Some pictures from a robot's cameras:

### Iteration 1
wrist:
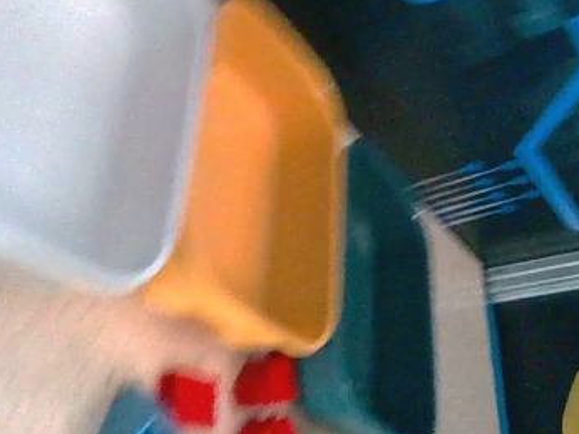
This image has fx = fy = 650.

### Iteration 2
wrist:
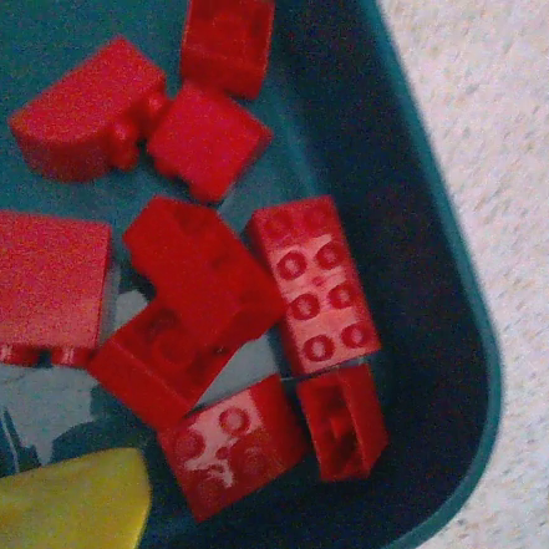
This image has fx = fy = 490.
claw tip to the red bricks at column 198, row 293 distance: 0.080 metres
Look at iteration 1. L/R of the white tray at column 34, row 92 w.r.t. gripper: left
